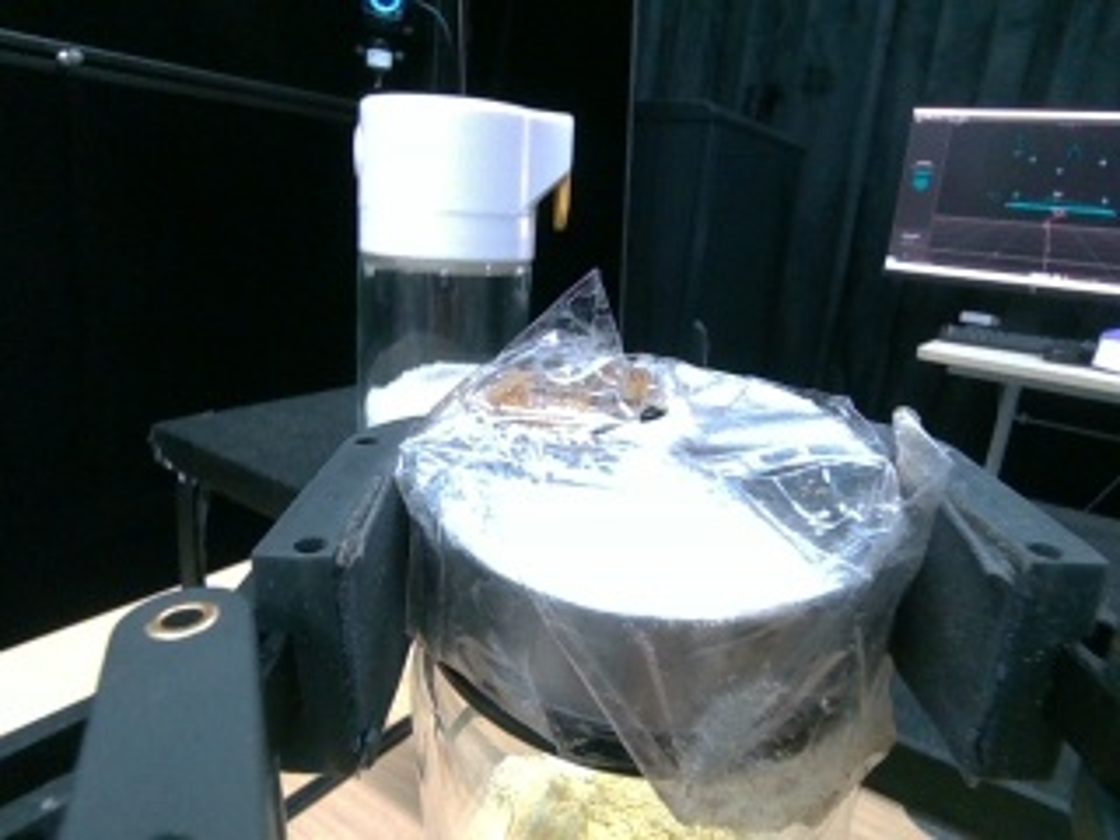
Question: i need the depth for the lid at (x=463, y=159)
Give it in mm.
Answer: Approximately 230 millimeters.

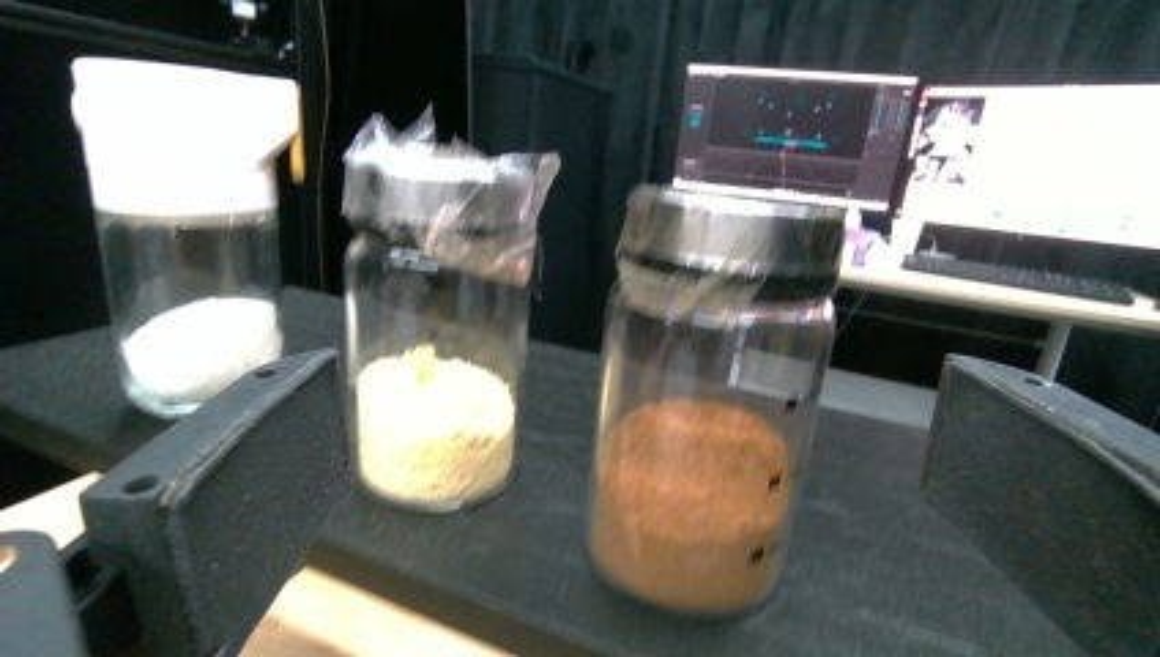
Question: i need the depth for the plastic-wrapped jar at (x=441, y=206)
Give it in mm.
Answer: Approximately 162 millimeters.

